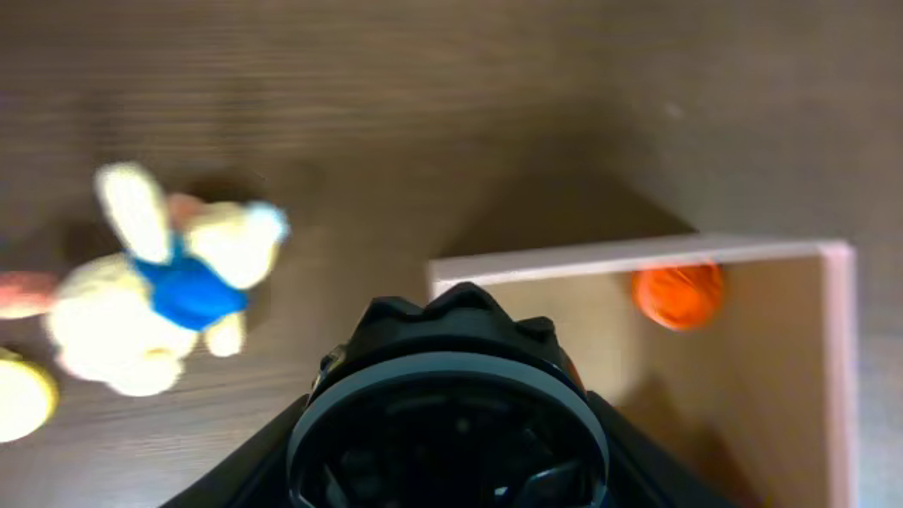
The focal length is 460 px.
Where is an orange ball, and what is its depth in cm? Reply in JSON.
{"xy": [679, 294], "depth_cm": 28.3}
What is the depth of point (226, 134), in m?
0.281
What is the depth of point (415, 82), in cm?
28.7
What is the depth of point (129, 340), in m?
0.233
